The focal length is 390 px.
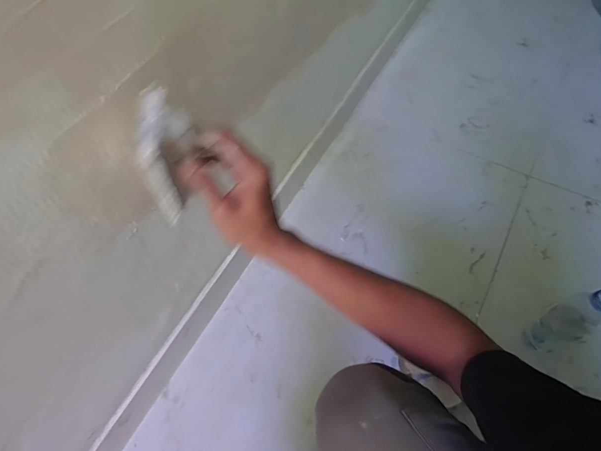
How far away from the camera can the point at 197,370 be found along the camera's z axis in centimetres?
78.3

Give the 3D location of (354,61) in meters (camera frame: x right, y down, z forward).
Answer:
(0.131, -0.394, 0.931)

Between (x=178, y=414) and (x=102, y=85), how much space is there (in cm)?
61.2

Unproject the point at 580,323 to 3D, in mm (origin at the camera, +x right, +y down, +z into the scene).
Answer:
(467, 164, 627)

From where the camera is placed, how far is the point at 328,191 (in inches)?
37.98

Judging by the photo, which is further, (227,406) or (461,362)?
(227,406)

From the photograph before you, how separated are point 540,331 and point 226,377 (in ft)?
1.944

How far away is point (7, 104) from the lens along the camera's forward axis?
31.0cm

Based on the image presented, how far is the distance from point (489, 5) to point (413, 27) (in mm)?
326

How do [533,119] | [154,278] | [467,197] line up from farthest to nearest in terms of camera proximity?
1. [533,119]
2. [467,197]
3. [154,278]

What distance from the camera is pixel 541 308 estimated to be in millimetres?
773

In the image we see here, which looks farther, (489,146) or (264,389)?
(489,146)

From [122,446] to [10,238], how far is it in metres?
0.526

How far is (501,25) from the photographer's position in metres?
1.258

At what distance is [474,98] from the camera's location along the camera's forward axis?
1084 millimetres

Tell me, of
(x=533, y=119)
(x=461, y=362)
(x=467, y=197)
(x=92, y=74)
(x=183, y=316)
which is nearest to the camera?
(x=92, y=74)

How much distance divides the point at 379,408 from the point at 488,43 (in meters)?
1.219

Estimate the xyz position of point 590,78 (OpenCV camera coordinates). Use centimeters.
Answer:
(86.5, -43.9, 112.0)

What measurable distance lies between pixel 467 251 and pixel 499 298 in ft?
0.394

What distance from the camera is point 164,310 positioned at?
26.09 inches

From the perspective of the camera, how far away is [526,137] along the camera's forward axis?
0.998 m

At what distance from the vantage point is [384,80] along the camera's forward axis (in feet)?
3.717
